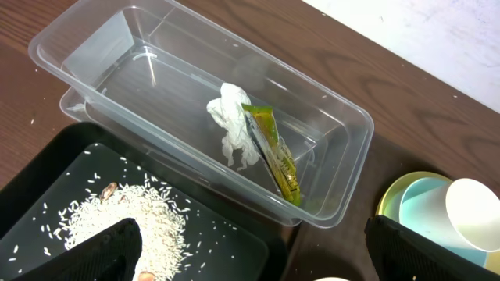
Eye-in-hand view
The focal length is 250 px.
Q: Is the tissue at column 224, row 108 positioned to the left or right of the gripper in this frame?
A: Left.
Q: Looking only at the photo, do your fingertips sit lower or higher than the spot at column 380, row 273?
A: Higher.
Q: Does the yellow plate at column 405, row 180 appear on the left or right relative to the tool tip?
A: Right.
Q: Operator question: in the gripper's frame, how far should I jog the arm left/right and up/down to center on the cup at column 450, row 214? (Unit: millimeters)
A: Right 204 mm / down 108 mm.
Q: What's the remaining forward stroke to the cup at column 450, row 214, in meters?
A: 0.128 m.
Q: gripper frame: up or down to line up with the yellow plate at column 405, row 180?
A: Down.
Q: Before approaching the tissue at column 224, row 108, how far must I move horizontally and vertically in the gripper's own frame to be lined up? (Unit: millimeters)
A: Left 33 mm / down 28 mm.
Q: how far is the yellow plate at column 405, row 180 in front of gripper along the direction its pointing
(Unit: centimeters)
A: 21.4 cm.
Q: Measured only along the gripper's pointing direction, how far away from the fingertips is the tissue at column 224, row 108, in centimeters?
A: 22.2 cm.
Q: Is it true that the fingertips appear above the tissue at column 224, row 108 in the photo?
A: No.
